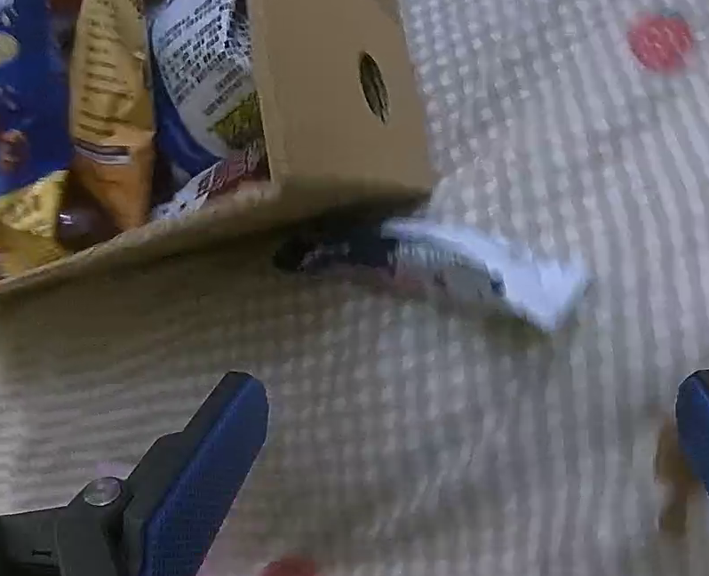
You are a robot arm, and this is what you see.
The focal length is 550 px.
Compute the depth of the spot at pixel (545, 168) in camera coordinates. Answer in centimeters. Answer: 14.7 cm.
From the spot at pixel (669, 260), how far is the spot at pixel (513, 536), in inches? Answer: About 3.3 in apart.
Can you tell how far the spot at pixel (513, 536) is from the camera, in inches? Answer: 5.1 in, roughly.
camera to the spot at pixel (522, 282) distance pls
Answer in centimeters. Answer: 12.3 cm or so.
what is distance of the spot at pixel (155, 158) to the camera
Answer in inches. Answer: Maybe 6.2 in.
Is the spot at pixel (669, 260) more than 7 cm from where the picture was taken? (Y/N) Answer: Y
